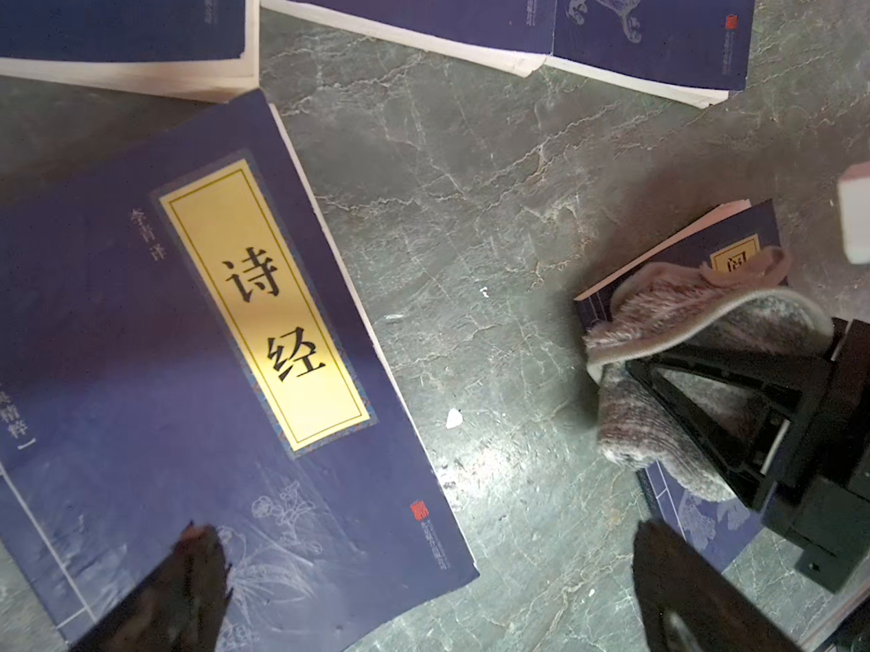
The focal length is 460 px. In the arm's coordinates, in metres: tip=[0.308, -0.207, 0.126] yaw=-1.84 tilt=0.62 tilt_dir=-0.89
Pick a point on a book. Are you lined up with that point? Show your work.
Book: at (126, 340)
Going straight down, the gripper lands at: (350, 442)
Gap right in the picture ≈ -0.068 m
Gap up in the picture ≈ 0.036 m
Picture right, in the arm's axes = (cos(yaw), sin(yaw)) = (cos(-1.84), sin(-1.84)) = (-0.266, -0.964)
Picture up, in the arm's axes = (-sin(yaw), cos(yaw)) = (0.964, -0.266)
Move = gap right * picture right + gap up * picture up = -0.068 * (-0.266, -0.964) + 0.036 * (0.964, -0.266) = (0.053, 0.056) m
New position = tip + move = (0.308, -0.207) + (0.053, 0.056) = (0.361, -0.151) m
Length of the move = sqrt(0.053^2 + 0.056^2) = 0.077 m
Lined up (within 0.02 m)? 0.077 >= 0.02, so no
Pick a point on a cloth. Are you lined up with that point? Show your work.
Cloth: at (726, 311)
Going straight down, the gripper lands at: (350, 442)
Gap right in the picture ≈ 0.160 m
Gap up in the picture ≈ 0.041 m
Picture right, in the arm's axes = (cos(yaw), sin(yaw)) = (cos(-1.84), sin(-1.84)) = (-0.266, -0.964)
Picture up, in the arm's axes = (-sin(yaw), cos(yaw)) = (0.964, -0.266)
Move = gap right * picture right + gap up * picture up = 0.160 * (-0.266, -0.964) + 0.041 * (0.964, -0.266) = (-0.003, -0.165) m
New position = tip + move = (0.308, -0.207) + (-0.003, -0.165) = (0.305, -0.372) m
Length of the move = sqrt((-0.003)^2 + (-0.165)^2) = 0.165 m
Lined up (within 0.02 m)? 0.165 >= 0.02, so no
